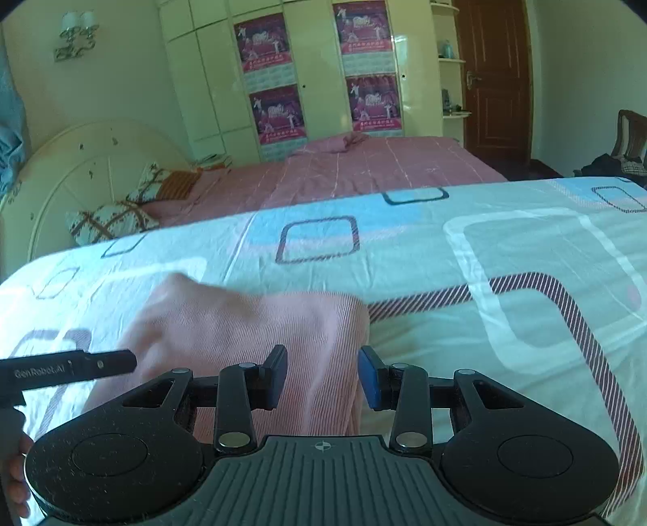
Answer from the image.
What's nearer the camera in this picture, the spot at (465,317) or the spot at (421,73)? spot at (465,317)
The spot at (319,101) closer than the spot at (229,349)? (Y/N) N
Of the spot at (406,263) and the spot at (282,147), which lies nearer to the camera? spot at (406,263)
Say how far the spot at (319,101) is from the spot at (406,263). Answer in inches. 85.5
